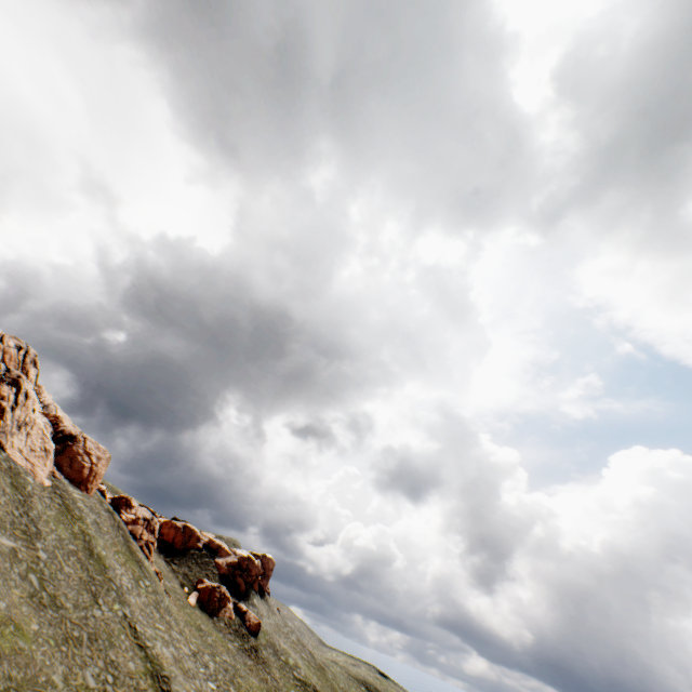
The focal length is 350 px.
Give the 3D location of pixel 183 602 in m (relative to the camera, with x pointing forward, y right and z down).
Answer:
(49.44, -23.25, 36.69)

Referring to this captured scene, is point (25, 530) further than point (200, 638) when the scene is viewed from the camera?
No

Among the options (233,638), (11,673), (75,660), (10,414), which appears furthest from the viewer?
(233,638)

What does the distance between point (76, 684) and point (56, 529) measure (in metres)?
15.4

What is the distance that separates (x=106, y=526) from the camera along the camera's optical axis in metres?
42.7

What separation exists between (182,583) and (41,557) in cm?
3438

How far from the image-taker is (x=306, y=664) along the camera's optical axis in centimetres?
6506

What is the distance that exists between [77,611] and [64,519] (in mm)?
11283

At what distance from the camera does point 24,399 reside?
39875 mm

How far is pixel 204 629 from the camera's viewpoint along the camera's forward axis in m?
48.6

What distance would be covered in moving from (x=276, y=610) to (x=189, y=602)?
99.4 feet

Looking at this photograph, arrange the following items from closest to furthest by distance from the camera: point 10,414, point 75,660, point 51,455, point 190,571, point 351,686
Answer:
1. point 75,660
2. point 10,414
3. point 51,455
4. point 190,571
5. point 351,686

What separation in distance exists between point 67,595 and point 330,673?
67.6 meters

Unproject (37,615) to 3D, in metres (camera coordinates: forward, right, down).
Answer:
(24.36, -21.73, 18.99)

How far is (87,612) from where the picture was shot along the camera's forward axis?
28.8 metres

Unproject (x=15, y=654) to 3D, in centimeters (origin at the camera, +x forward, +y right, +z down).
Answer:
(2044, -1951, 1823)

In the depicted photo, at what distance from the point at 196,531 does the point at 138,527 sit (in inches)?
770

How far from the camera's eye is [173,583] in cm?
5291

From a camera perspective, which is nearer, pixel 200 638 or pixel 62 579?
pixel 62 579

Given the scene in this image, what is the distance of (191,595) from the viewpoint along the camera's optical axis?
5491 cm

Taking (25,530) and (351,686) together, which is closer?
(25,530)

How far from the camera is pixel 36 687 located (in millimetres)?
20281

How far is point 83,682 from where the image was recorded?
23.7m
